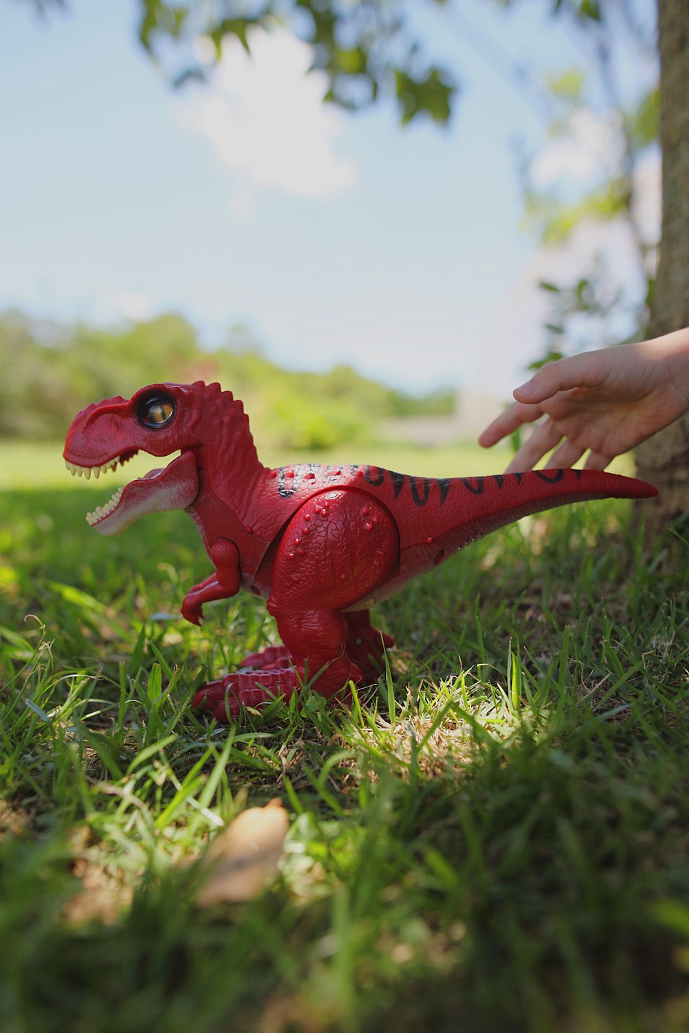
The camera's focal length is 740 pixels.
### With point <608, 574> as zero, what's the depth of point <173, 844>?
around -21.8 centimeters

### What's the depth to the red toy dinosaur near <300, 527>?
around 35.6 centimeters

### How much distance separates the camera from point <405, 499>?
around 36.7 centimeters

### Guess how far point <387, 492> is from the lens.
around 36.6 centimeters

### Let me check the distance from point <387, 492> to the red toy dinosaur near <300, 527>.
around 4.7 centimeters

